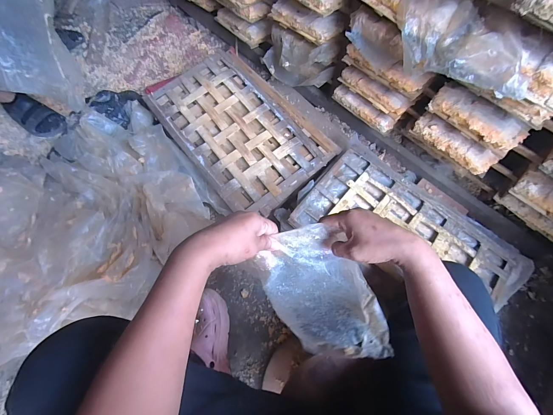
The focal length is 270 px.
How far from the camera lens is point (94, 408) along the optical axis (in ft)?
0.733

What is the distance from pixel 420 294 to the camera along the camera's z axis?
0.316 m

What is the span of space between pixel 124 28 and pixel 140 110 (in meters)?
0.539

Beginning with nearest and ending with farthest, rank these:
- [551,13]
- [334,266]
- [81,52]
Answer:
[334,266] < [551,13] < [81,52]

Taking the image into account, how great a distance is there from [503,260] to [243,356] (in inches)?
29.03

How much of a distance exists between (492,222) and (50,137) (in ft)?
5.040

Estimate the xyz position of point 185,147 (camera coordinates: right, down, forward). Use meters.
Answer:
(-0.284, -0.188, 0.833)

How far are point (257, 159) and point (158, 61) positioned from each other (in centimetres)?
72.1

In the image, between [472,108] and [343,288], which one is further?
[472,108]

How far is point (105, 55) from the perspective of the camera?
110.6 cm

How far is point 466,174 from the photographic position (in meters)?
0.789

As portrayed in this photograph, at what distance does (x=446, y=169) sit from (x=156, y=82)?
3.761 ft

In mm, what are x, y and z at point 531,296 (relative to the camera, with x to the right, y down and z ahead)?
(737, 256, 769)

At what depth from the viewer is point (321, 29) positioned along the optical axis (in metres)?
0.768

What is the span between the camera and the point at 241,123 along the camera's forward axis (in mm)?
847

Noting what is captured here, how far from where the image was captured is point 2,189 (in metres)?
0.730

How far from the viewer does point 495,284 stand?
693mm

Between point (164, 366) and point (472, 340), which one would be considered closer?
point (164, 366)

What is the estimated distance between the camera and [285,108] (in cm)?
87.0

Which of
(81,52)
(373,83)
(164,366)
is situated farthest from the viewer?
(81,52)

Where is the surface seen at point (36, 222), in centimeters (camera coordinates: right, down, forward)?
(-60.3, 3.7, 66.8)

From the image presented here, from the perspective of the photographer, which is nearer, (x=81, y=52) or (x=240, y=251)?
(x=240, y=251)

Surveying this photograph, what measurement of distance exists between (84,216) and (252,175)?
0.456 m
